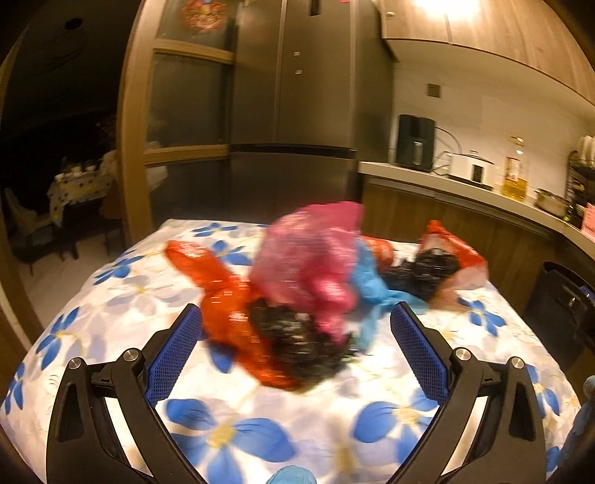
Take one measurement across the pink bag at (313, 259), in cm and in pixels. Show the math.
Real size: about 8.0 cm
Opposite edges: (264, 239), (350, 274)
Size in pixels = sqrt((350 - 264)^2 + (274 - 239)^2) = 93 px
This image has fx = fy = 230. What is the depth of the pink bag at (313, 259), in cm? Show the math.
Distance from the camera = focal length * real size / size in pixels = 230 * 8.0 / 93 = 19.8 cm
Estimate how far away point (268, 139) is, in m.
1.008
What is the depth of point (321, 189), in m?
0.935
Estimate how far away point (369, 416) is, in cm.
14.2
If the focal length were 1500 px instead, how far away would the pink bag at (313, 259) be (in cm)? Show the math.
Distance from the camera = focal length * real size / size in pixels = 1500 * 8.0 / 93 = 129.0 cm
